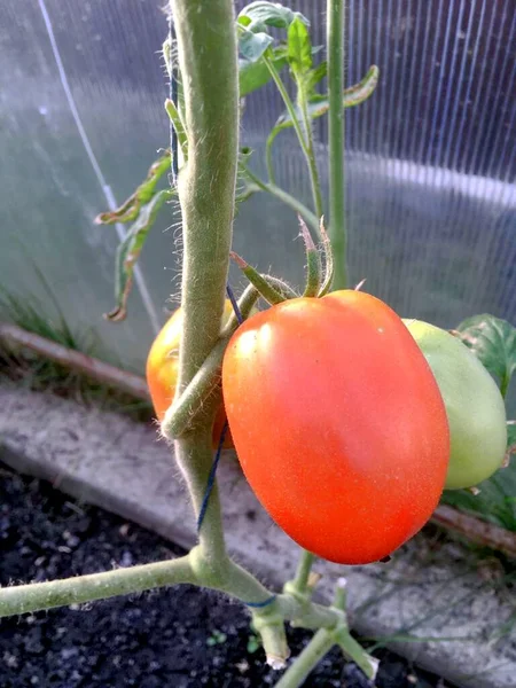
Any idea how wide the tomato at x=337, y=423 is?
Options: 2.5 cm | 5.3 cm

5.3 cm

What distance separates the green tomato at x=464, y=406 from the green leaf at x=133, y=252?
Options: 24.1 cm | 15.9 cm | 10.5 cm

15.9 cm

I want to know how far the green leaf at x=133, y=252 is from the camera.
Options: 39.4 cm | 86.0 cm

39.4 cm

Give me the direct distance from the tomato at x=337, y=423 to the blue plant tie at x=223, y=434.
Options: 16.3 cm | 31.5 cm | 8.4 cm | 60.9 cm

8.4 cm

From where this photo was taken, how far away is the tomato at x=337, y=423?
Options: 46.7 cm | 24.2 cm

24.2 cm

